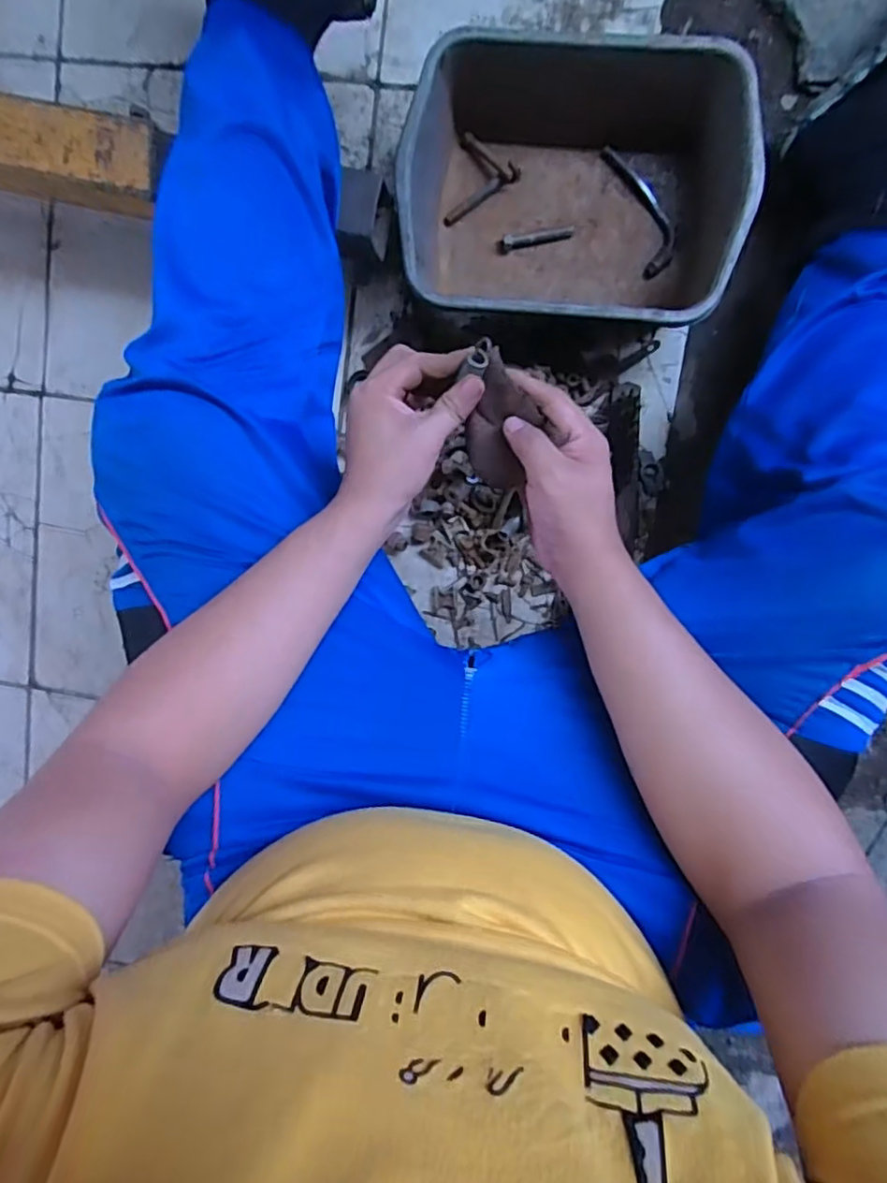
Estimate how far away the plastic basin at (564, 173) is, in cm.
67.0
